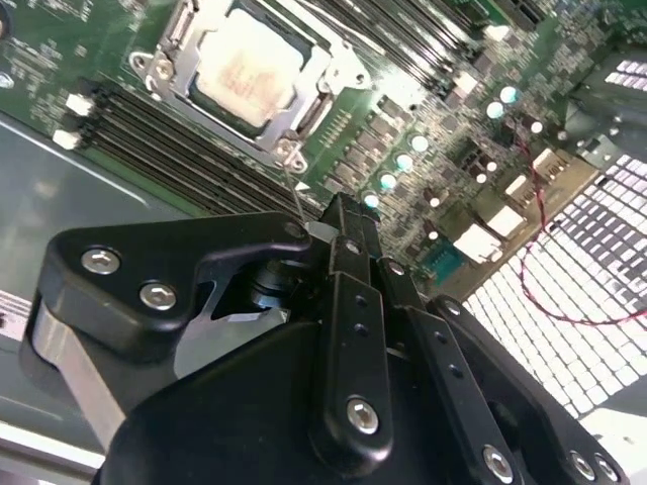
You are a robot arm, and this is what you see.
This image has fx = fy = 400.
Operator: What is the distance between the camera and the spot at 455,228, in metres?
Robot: 0.226 m
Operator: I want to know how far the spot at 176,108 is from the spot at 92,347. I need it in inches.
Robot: 6.6 in
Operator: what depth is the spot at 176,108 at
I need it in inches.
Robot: 8.1 in
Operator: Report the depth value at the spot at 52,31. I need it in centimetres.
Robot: 18.8 cm
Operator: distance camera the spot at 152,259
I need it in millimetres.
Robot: 77 mm
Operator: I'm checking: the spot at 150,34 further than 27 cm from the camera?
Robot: No
